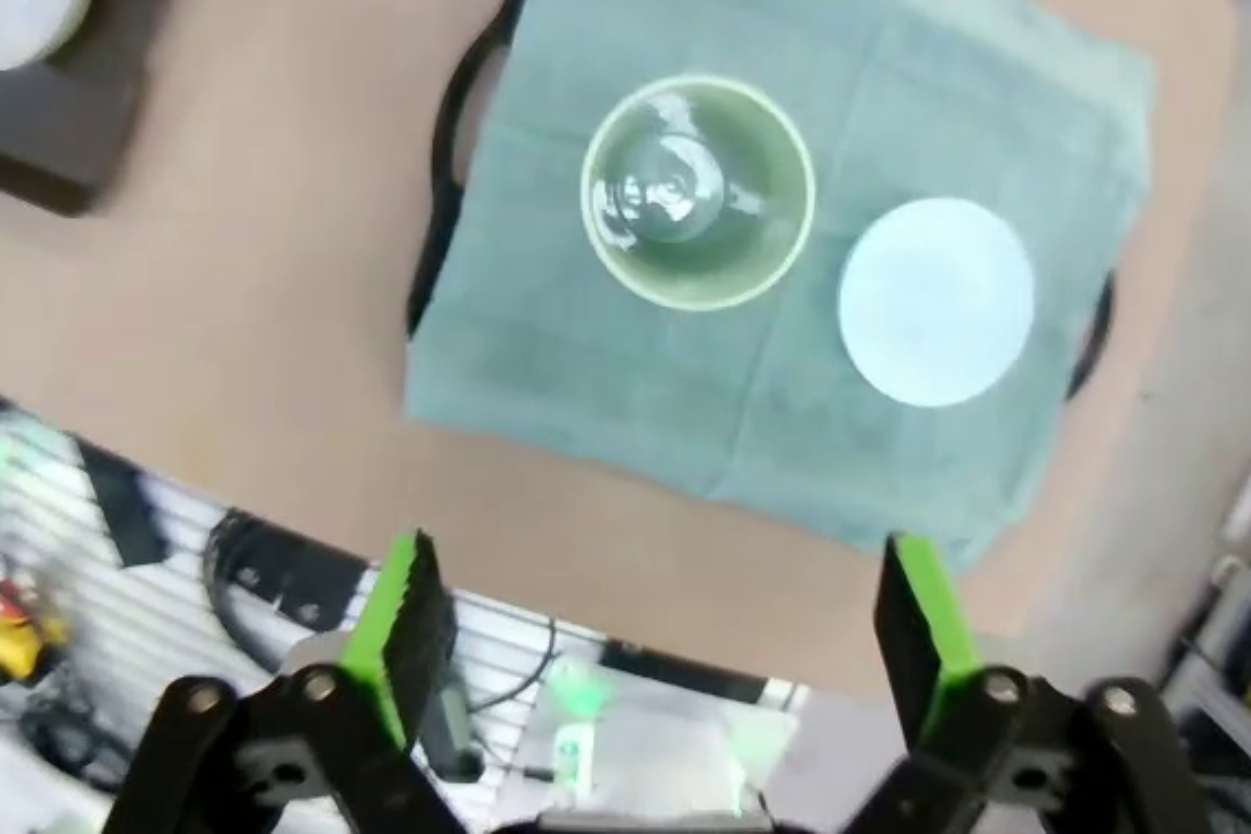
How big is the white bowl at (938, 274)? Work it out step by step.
Actual size ≈ 11.5 cm
Opposite edges: (936, 199), (936, 407)
Size in the image = 407 - 199 = 208 px
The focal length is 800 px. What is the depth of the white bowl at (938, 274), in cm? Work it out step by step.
Depth = focal length × actual size / size in the image = 800 × 11.5 / 208 = 44.2 cm
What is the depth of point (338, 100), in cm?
43.5
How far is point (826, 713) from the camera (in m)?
1.617
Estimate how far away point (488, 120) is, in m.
0.426
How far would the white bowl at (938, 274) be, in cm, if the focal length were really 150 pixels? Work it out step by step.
Depth = focal length × actual size / size in the image = 150 × 11.5 / 208 = 8.3 cm
